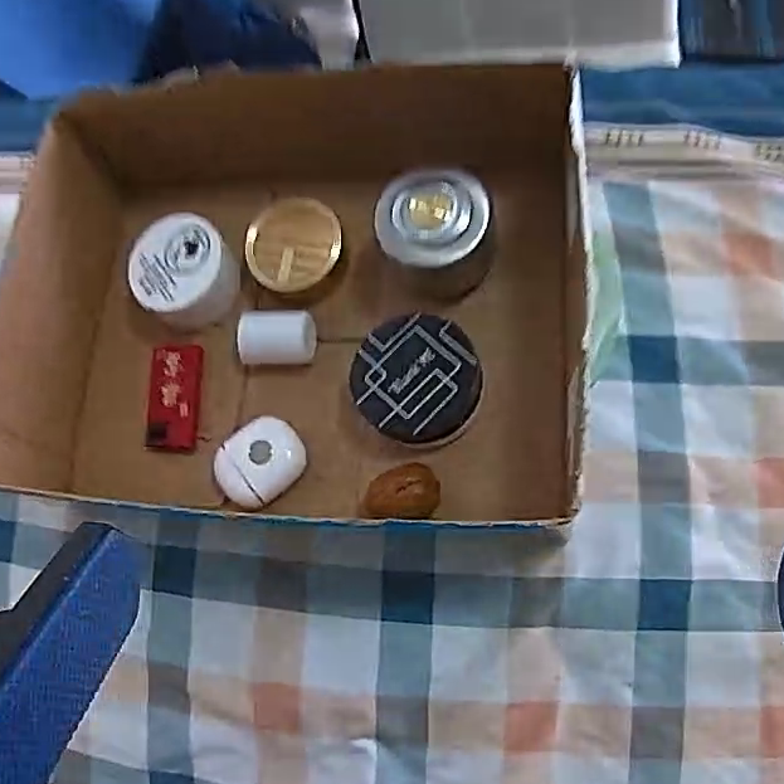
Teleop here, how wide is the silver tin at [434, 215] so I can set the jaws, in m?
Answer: 0.068 meters
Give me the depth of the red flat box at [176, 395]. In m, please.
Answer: 0.472 meters
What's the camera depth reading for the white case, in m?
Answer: 0.445 meters
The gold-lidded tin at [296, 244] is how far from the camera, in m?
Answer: 0.487 meters
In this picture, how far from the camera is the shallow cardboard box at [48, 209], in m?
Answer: 0.455 meters
